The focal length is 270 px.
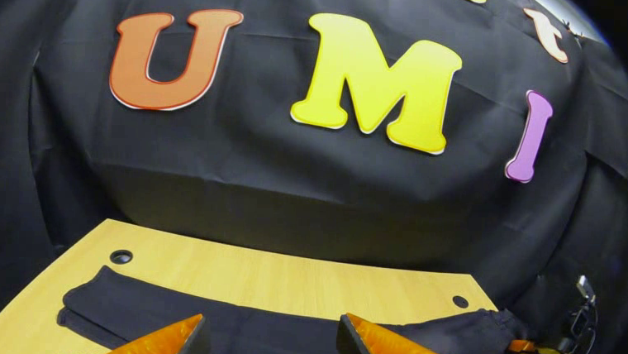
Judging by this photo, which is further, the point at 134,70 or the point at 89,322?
the point at 134,70

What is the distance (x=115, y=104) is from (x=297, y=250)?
0.634 m

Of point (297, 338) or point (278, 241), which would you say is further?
point (278, 241)

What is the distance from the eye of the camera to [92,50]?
0.425 meters

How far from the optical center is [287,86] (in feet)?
1.746

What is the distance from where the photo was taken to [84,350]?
0.196 meters

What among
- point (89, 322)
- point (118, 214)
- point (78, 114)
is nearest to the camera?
point (89, 322)

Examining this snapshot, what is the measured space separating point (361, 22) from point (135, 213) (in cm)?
78.2

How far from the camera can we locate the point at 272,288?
514 mm

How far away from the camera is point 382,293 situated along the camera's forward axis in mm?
576

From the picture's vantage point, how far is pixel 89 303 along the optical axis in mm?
288

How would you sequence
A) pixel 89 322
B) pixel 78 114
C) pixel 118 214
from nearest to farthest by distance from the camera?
pixel 89 322 → pixel 78 114 → pixel 118 214

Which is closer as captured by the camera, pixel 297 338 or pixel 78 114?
pixel 297 338

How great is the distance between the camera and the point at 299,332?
39.3 cm

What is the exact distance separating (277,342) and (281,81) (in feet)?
1.863

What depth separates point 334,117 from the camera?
56.0cm

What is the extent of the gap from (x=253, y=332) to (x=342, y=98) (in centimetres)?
54.7

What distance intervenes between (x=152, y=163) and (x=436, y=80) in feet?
2.318

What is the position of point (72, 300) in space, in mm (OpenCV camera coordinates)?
(-427, 230, 269)

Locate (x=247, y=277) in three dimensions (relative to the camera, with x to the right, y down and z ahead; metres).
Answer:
(-0.144, 0.249, 0.529)

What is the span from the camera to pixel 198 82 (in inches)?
20.09

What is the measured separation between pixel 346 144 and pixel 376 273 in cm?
39.9

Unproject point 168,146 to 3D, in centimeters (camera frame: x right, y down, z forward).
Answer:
(-32.6, -8.9, 53.8)
